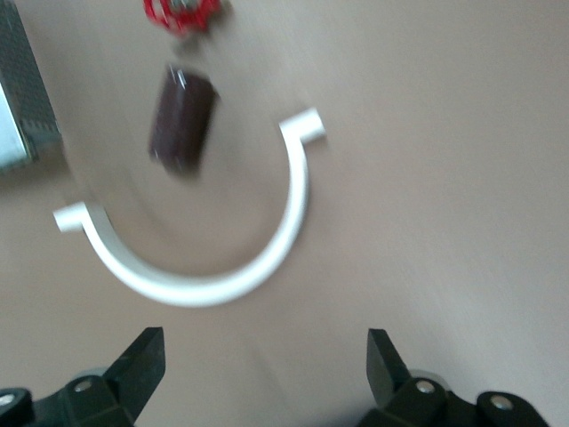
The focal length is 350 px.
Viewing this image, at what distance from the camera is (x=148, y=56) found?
24.6cm

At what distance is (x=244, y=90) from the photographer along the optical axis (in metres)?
0.240

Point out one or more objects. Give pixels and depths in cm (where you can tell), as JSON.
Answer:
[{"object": "dark capacitor", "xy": [182, 118], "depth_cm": 22.4}, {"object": "white half-ring", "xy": [200, 292]}]

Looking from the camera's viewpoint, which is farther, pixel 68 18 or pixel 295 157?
pixel 68 18

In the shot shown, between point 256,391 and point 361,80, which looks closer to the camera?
point 361,80

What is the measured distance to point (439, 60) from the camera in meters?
0.223

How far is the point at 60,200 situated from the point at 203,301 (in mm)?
142

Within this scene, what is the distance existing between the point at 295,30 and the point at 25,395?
0.237m

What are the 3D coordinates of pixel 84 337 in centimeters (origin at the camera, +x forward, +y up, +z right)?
(27.5, -9.7, -16.3)

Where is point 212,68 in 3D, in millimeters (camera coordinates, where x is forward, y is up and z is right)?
(242, 105, -52)

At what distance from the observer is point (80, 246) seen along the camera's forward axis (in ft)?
0.878

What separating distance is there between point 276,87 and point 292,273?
131 millimetres

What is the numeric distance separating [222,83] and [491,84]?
0.587ft

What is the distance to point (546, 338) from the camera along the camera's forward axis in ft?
0.763

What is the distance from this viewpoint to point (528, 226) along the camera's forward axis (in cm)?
22.7

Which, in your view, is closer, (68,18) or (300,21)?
(300,21)

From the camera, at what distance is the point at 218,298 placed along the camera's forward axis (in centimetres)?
23.2

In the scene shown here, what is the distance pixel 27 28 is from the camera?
0.841ft
